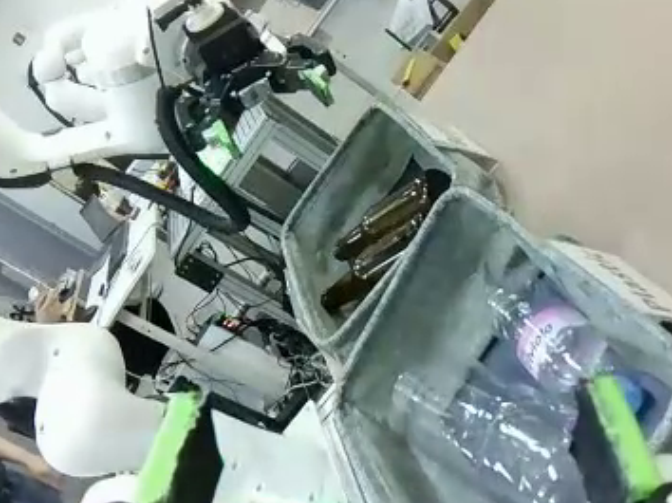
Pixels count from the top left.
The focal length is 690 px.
**What is the Euclidean distance between the point at (154, 247) and the point at (192, 420), in m? A rough figure will do.**
2.29

**distance the point at (253, 336) and the point at (33, 270)
Report lengths in m. A rough figure will do.**
3.45

**How far back from the lens is the point at (192, 420), in m? A rough figure will do.**
0.13

**From the point at (521, 310), how far is the point at (614, 183), in m? A rough figure will do.**
0.14

**Report the depth value at the point at (524, 289). Report lengths in m. A rough figure will do.**
0.55

**Taking the point at (614, 183) as the closer one, how much farther is the point at (33, 270), in m? A rough figure will do.**
4.68

